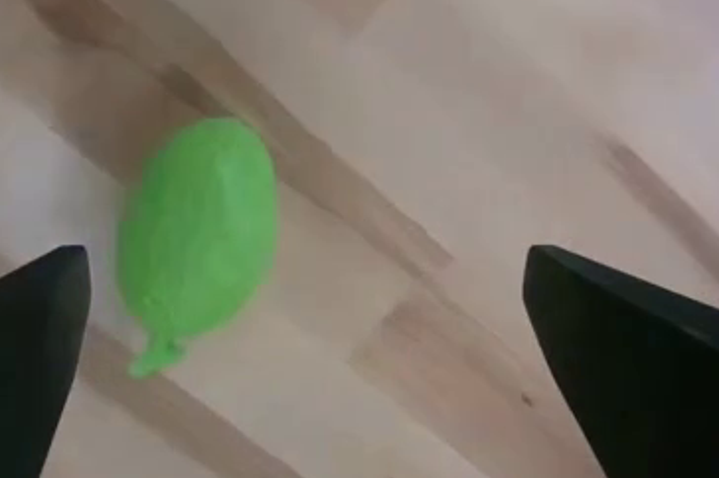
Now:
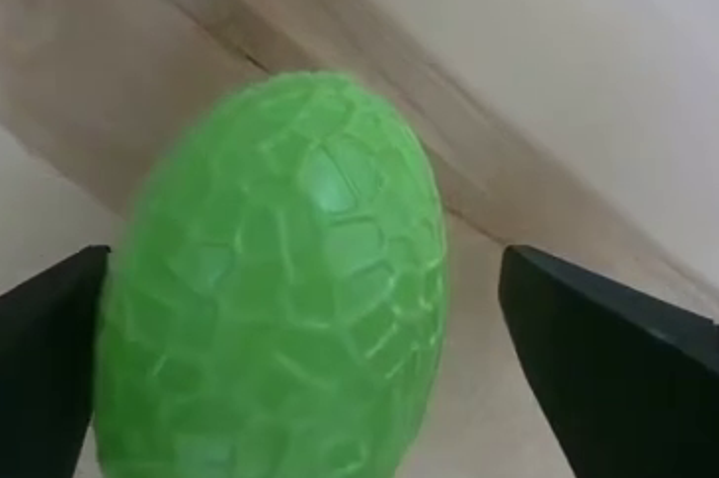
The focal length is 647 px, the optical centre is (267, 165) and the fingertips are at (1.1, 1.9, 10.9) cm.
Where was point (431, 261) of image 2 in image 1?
[272, 203]
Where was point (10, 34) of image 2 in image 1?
[64, 84]
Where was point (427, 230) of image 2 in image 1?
[269, 188]
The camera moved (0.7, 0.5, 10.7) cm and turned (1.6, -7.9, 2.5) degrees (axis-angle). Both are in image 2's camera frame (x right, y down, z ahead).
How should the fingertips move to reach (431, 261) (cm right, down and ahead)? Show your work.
Same point in image 1: (272, 203)
Lens distortion: small
Corrected for the turn = (272, 203) rotated by (-1.6, 7.9, -2.5) degrees = (364, 219)
Shift in x = 364 - 431 = -67 px
Pixels from centre = 364 - 267 = 97 px
Depth = (focal length · move right - pixels from centre · move ahead) / shift = (647 · 0.7 - 97 · 10.7) / (-67) = (452.9 - 1037.9) / (-67) = -585 / (-67) = 8.7 cm
Right of the camera = (x - centre x) · depth / focal length = (431 - 267) · 8.7 / 647 = 2.2 cm
Down from the camera = (y - centre y) · depth / focal length = (261 - 165) · 8.7 / 647 = 1.3 cm
From the fingertips = (right, down, depth) - fingertips = (2.2, 1.3, 8.7) - (1.1, 1.9, 10.9) = (1.1, -0.6, -2.2) cm
Between the fingers? maybe
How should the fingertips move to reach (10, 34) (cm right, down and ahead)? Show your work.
Same point in image 1: (64, 84)
Lens distortion: small
Corrected for the turn = (64, 84) rotated by (-1.6, 7.9, -2.5) degrees = (156, 111)
Shift in x = 156 - 10 = 146 px
Pixels from centre = 156 - 267 = -111 px
Depth = (focal length · move right - pixels from centre · move ahead) / shift = (647 · 0.7 - (-111) · 10.7) / 146 = (452.9 - (-1187.7)) / 146 = 1640.6 / 146 = 11.2 cm
Right of the camera = (x - centre x) · depth / focal length = (10 - 267) · 11.2 / 647 = -4.4 cm
Down from the camera = (y - centre y) · depth / focal length = (34 - 165) · 11.2 / 647 = -2.3 cm
From the fingertips = (right, down, depth) - fingertips = (-4.4, -2.3, 11.2) - (1.1, 1.9, 10.9) = (-5.5, -4.2, 0.3) cm
Between the fingers? no
